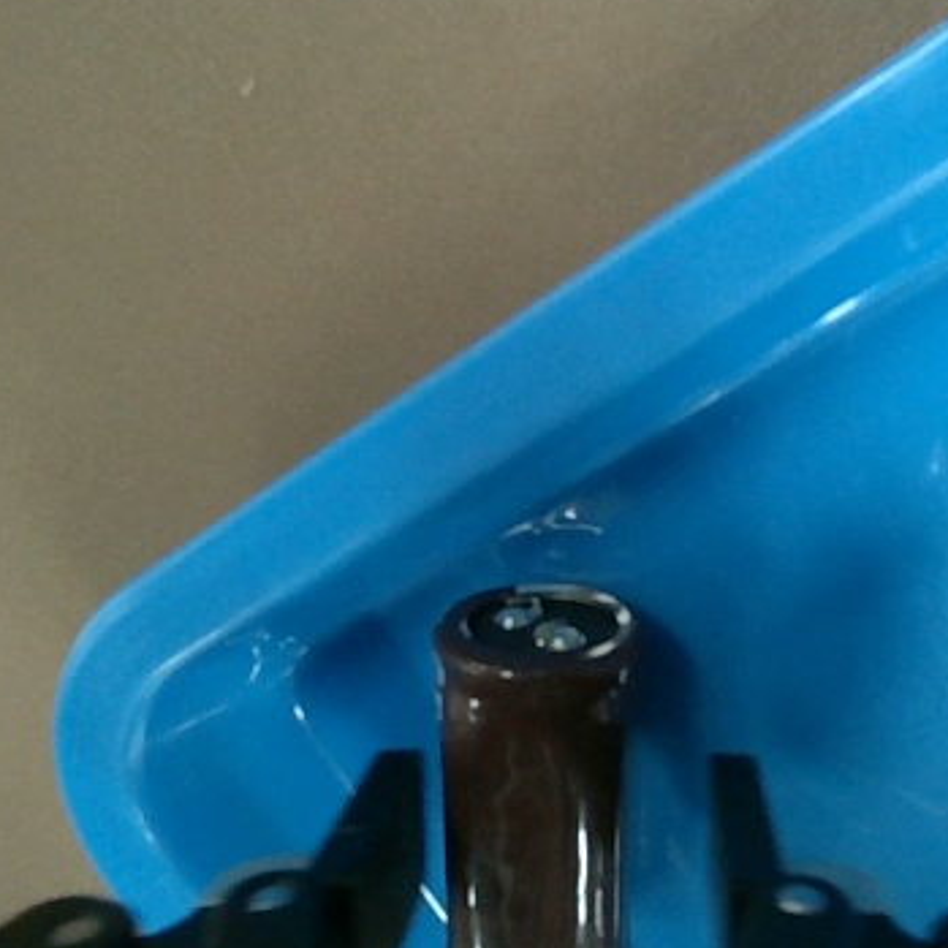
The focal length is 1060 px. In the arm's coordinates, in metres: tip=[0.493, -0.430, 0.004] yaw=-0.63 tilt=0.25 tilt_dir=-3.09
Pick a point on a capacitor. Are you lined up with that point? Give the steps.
Capacitor: at (533, 805)
Going straight down, the gripper lands at: (562, 846)
Gap right in the image ≈ 0.002 m
Gap up in the image ≈ 0.020 m
Image right, in the arm's axes = (cos(yaw), sin(yaw)) = (cos(-0.63), sin(-0.63)) = (0.808, -0.589)
Image up, in the arm's axes = (-sin(yaw), cos(yaw)) = (0.589, 0.808)
Move = gap right * image right + gap up * image up = 0.002 * (0.808, -0.589) + 0.020 * (0.589, 0.808) = (0.013, 0.015) m
Goal = tip + move = (0.493, -0.430) + (0.013, 0.015) = (0.506, -0.415) m
Distance to move = sqrt(0.013^2 + 0.015^2) = 0.01985 m
Lined up (within 0.02 m)? 0.01985 < 0.02, so yes
